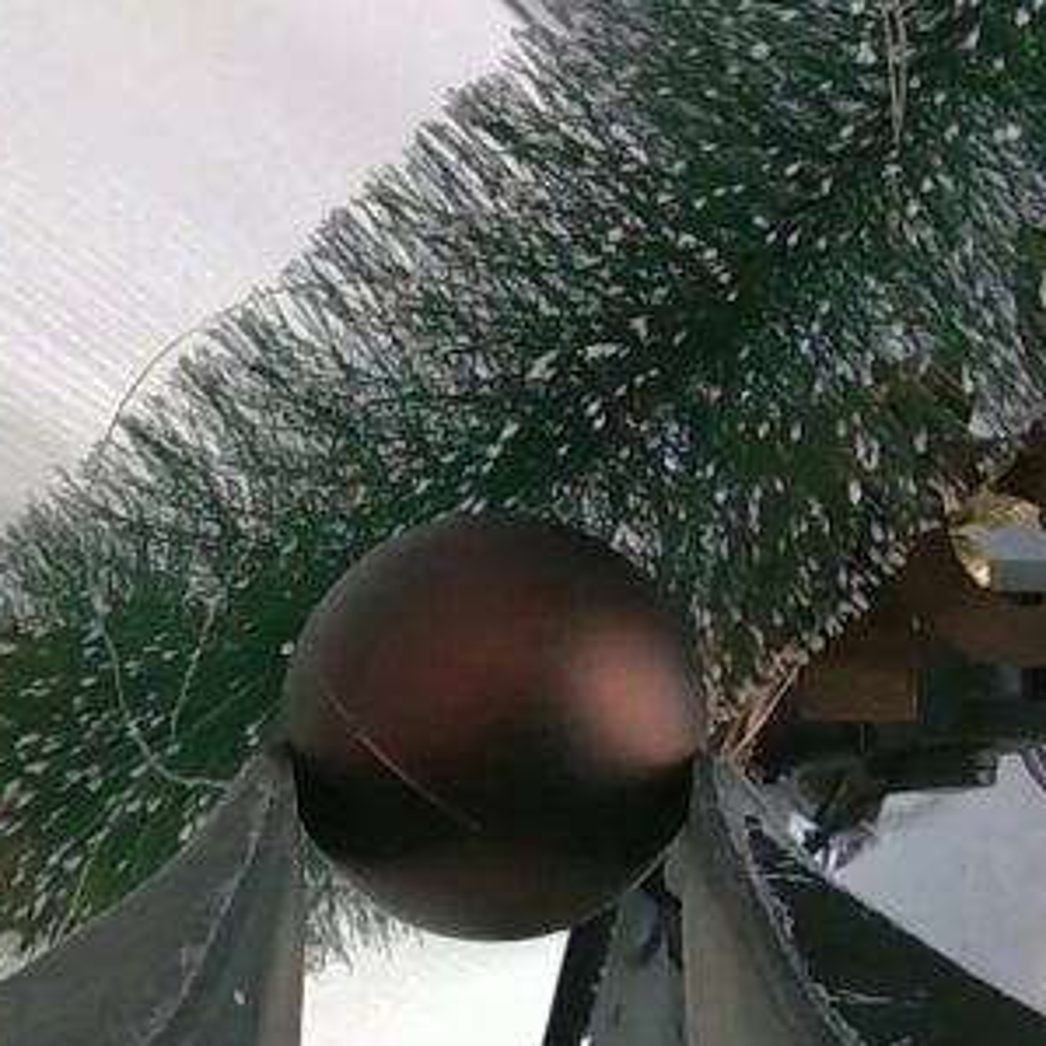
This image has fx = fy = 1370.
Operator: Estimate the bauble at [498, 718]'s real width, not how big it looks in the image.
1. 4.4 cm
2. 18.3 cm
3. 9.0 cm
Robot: 1. 4.4 cm
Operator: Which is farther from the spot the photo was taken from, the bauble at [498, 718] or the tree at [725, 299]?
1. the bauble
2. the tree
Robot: 2. the tree
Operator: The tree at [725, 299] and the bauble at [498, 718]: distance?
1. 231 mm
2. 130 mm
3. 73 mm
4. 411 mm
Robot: 3. 73 mm
